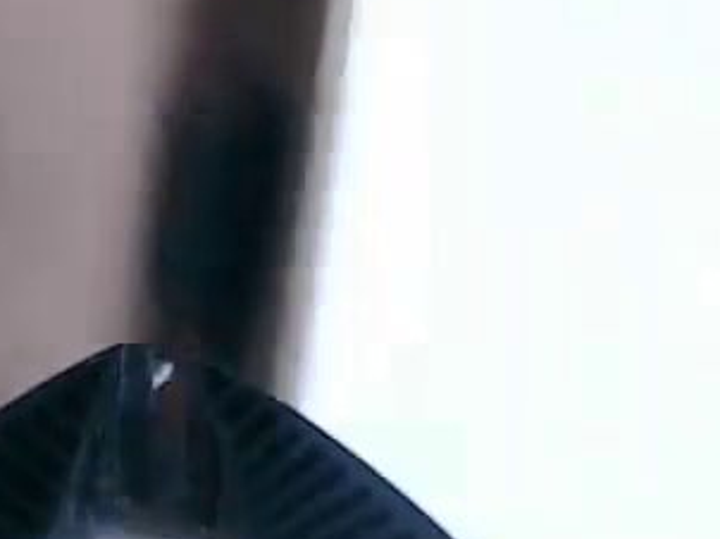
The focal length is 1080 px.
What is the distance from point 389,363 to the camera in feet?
0.711

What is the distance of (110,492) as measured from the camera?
118mm

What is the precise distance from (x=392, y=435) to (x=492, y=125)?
0.065 meters

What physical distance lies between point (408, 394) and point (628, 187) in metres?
0.060

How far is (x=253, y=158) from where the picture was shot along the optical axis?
21.1 cm

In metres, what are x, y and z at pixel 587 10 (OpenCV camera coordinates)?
(0.045, -0.052, 0.224)

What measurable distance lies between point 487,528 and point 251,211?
0.076 m

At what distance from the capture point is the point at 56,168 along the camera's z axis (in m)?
0.207

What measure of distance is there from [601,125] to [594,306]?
36 millimetres

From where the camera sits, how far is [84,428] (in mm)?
113

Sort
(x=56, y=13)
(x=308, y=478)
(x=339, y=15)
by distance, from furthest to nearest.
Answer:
(x=56, y=13) > (x=339, y=15) > (x=308, y=478)

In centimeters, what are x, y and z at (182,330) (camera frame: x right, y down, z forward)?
(-3.5, 1.2, 20.9)

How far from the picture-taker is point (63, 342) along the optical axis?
20.7 cm

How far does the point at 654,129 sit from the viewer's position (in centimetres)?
22.5

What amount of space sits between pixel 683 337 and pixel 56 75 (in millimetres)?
134

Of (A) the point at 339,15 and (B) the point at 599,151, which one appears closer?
(A) the point at 339,15

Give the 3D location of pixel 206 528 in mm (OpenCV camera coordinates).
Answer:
(-17, 28, 118)

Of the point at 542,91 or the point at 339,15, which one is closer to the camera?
the point at 339,15

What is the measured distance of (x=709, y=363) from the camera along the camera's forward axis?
0.738ft

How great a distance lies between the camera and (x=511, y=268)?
22.0cm

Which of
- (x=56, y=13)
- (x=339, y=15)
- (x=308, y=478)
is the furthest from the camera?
(x=56, y=13)

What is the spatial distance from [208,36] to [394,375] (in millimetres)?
76
